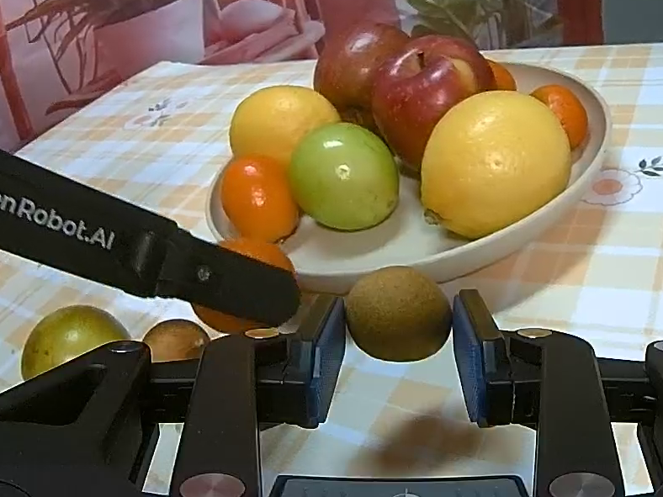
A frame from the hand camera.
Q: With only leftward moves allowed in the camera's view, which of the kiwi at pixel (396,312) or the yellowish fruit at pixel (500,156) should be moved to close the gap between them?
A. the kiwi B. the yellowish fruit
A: B. the yellowish fruit
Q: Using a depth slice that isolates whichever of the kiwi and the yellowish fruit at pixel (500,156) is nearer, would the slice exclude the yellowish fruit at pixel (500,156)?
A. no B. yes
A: B. yes
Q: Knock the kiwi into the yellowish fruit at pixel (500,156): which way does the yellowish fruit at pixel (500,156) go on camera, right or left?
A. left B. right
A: B. right
